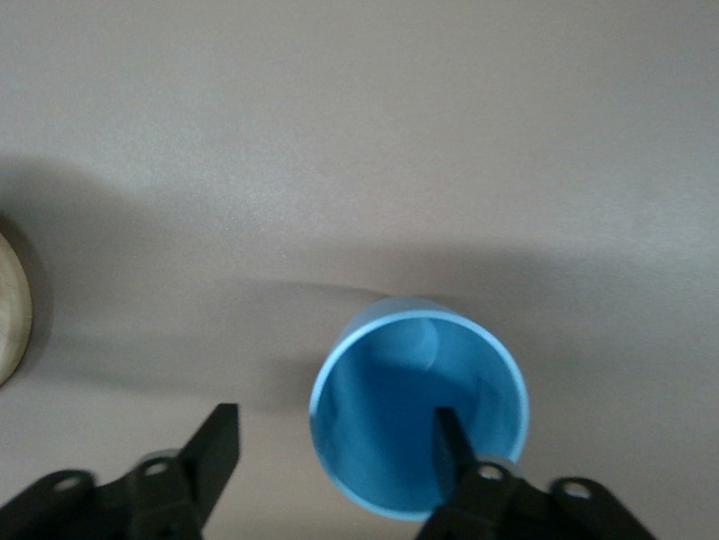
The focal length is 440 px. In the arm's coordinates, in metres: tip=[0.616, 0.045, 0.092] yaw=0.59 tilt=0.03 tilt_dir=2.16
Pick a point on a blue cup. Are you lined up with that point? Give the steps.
Blue cup: pixel (419, 417)
Spot straight below the gripper: (336, 436)
Gap right in the picture: about 0.039 m
Gap up in the picture: about -0.015 m, ignoring height (the point only appears above the landing spot because of the viewpoint)
Picture right, in the arm's axes = (cos(yaw), sin(yaw)) = (cos(0.59), sin(0.59)) = (0.831, 0.556)
Picture up, in the arm's axes = (-sin(yaw), cos(yaw)) = (-0.556, 0.831)
Move = gap right * picture right + gap up * picture up = 0.039 * (0.831, 0.556) + (-0.015) * (-0.556, 0.831) = (0.041, 0.009) m
New position = tip + move = (0.616, 0.045) + (0.041, 0.009) = (0.657, 0.054) m
Distance to move = sqrt(0.041^2 + 0.009^2) = 0.042 m
Lined up (within 0.02 m)? 0.042 >= 0.02, so no
